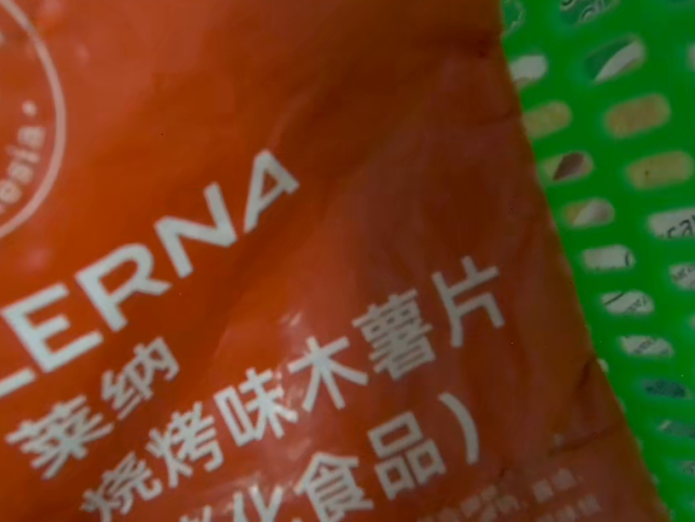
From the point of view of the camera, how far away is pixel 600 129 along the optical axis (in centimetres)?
9.9

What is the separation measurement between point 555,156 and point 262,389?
2.55 inches

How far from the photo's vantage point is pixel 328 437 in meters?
0.098

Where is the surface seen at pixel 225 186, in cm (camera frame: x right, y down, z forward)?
(-1.9, -1.0, 8.6)

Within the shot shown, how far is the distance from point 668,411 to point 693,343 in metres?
0.016

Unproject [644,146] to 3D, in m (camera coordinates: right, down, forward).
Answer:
(0.045, -0.016, 0.095)

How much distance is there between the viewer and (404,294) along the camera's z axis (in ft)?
0.333

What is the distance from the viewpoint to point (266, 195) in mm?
90

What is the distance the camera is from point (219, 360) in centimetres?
9.3

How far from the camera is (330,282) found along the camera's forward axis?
0.098m

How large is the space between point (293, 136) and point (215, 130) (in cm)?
1.3

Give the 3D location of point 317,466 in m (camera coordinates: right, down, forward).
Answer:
(-0.006, 0.033, 0.097)

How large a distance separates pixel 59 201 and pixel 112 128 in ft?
0.039

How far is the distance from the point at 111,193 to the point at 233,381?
3.5cm

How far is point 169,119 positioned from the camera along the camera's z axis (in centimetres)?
7.9

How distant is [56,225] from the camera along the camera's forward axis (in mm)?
75

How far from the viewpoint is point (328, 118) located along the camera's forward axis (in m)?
0.093

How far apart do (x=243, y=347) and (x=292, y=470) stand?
21 mm
